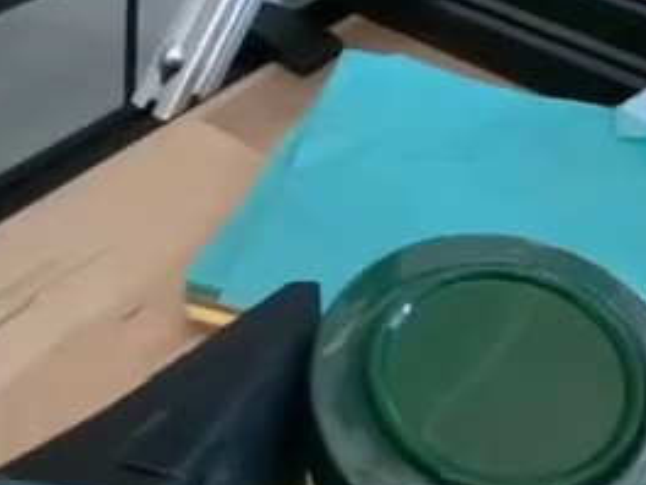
What is the depth value of the spot at 184,285?
a. 52 millimeters
b. 225 millimeters
c. 468 millimeters
d. 108 millimeters
Answer:
b
How far from the camera would you say the green-lidded spice jar near 500,385 is?
a. 44 millimeters
b. 316 millimeters
c. 85 millimeters
d. 164 millimeters
Answer:
c
How far away does the spot at 446,459 sit from the point where this was shot?
a. 80 millimeters
b. 43 millimeters
Answer:
a
What is the Euclidean distance between the flat teal square near 451,192 and the green-lidded spice jar near 500,385?
a. 78 millimeters
b. 339 millimeters
c. 709 millimeters
d. 162 millimeters
Answer:
d
Depth to the spot at 544,133, please.
a. 565 millimeters
b. 260 millimeters
c. 55 millimeters
d. 120 millimeters
Answer:
b
